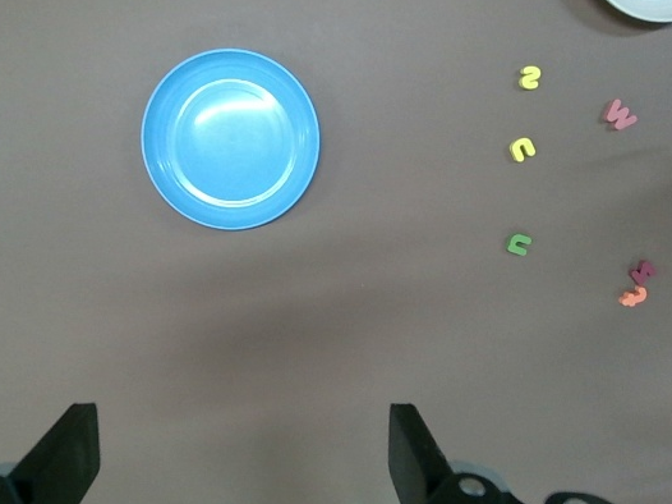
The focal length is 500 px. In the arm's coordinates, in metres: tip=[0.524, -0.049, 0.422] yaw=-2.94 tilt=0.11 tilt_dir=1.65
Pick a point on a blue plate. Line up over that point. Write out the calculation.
Blue plate: at (230, 134)
Going straight down, the gripper lands at: (272, 210)
Offset right in the picture ≈ -0.046 m
Offset up in the picture ≈ 0.085 m
Picture right, in the arm's axes = (cos(yaw), sin(yaw)) = (cos(-2.94), sin(-2.94)) = (-0.980, -0.200)
Picture up, in the arm's axes = (-sin(yaw), cos(yaw)) = (0.200, -0.980)
Move = offset right × picture right + offset up × picture up = -0.046 × (-0.980, -0.200) + 0.085 × (0.200, -0.980) = (0.062, -0.074) m
New position = tip + move = (0.524, -0.049) + (0.062, -0.074) = (0.586, -0.123) m
Distance to move = √(0.062² + (-0.074)²) = 0.097 m
Lined up already (within 0.02 m)? 0.097 ≥ 0.02, so no
